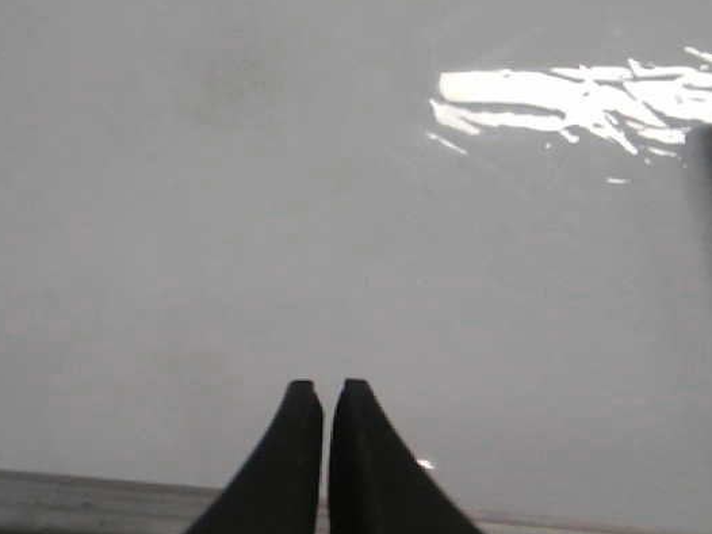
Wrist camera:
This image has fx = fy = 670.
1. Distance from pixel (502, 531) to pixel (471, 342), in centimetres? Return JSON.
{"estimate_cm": 6.4}
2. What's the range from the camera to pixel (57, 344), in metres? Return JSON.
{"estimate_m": 0.248}
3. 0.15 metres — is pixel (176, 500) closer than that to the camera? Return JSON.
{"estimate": false}
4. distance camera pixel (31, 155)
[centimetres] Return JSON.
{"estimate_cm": 26.3}
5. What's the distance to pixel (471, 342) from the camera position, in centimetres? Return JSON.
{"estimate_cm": 24.8}
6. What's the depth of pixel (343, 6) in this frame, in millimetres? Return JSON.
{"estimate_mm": 275}
